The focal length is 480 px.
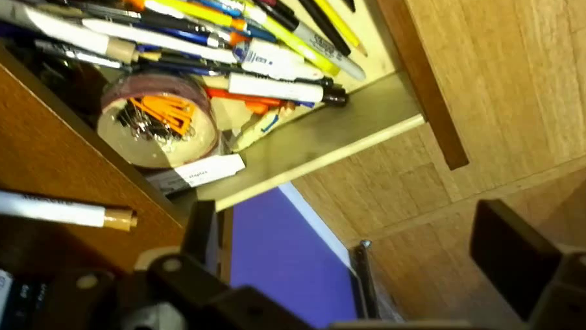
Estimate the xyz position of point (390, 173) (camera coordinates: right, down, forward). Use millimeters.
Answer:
(407, 34, 2038)

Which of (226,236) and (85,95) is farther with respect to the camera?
(226,236)

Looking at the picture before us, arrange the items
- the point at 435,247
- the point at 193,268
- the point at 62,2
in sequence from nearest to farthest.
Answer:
the point at 193,268
the point at 62,2
the point at 435,247

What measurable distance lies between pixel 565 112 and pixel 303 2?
1.755m

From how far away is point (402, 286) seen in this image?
2.671 meters

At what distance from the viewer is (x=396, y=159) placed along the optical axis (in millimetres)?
1984

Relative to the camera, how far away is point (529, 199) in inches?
86.68

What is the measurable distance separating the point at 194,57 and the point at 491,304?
9.586ft

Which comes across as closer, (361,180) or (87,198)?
(87,198)

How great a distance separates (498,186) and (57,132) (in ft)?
6.828

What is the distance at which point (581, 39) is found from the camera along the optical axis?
1.625m

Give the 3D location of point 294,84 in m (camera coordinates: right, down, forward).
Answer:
(0.001, -0.076, 0.449)

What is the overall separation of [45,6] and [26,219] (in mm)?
182

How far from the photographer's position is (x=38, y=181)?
37.3 centimetres

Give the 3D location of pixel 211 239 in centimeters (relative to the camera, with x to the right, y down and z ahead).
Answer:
(-2.4, 2.2, 13.6)

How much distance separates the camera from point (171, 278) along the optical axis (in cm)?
10.9

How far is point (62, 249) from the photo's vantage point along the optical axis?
43.4 centimetres

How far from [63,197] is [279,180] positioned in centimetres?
19.7

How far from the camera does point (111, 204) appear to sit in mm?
395

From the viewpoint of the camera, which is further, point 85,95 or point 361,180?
point 361,180

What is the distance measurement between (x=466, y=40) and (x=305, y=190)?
882 millimetres

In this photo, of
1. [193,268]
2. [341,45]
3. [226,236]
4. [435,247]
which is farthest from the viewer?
[435,247]

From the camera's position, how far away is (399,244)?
7.855ft
